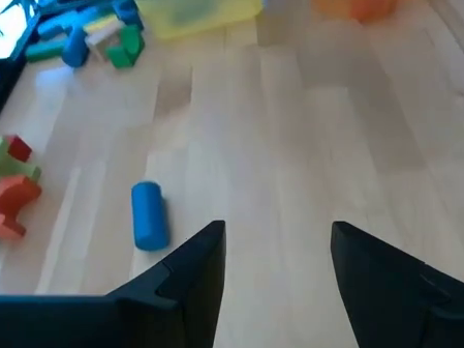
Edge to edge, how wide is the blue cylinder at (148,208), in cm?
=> 2.8
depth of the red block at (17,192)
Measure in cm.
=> 35.7
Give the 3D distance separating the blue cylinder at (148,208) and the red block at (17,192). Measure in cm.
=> 16.5
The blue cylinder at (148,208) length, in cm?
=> 6.6
